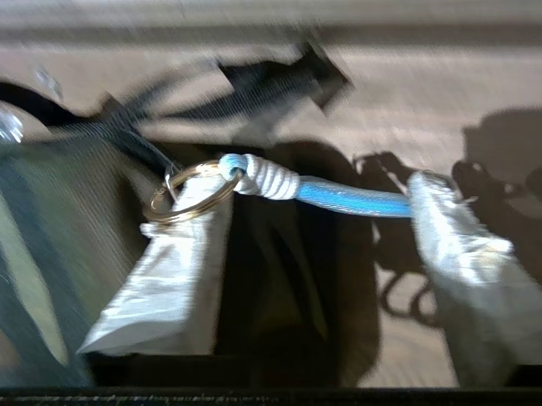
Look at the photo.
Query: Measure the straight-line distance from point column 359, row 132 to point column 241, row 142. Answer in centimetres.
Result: 10 centimeters.
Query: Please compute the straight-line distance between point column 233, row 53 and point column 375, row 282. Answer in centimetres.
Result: 21 centimeters.
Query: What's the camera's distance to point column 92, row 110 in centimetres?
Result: 38 centimeters.
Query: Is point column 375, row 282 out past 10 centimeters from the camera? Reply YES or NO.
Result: YES.
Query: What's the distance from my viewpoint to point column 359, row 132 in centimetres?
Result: 27 centimeters.
